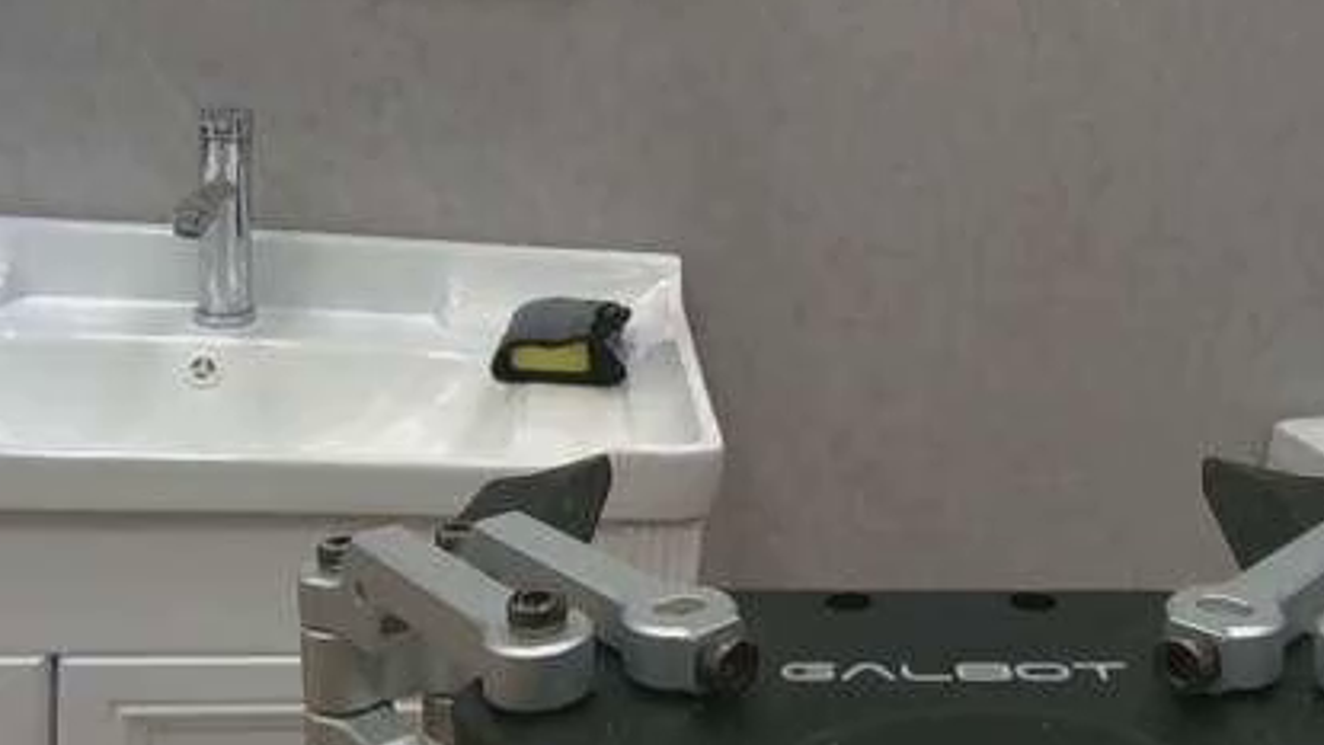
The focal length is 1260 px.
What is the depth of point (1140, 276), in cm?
133.6
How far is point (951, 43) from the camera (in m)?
1.25
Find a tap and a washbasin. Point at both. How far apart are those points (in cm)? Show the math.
Tap: at (212, 215), depth: about 99.8 cm
Washbasin: at (27, 362), depth: about 100.9 cm
Gap across the image: about 19.8 cm
Depth gap = 100.9 - 99.8 = 1.1 cm
Distance = sqrt(gap across the image^2 + depth gap^2) = sqrt(19.8^2 + 1.1^2) = 19.8 cm
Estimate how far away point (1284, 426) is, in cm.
138.0
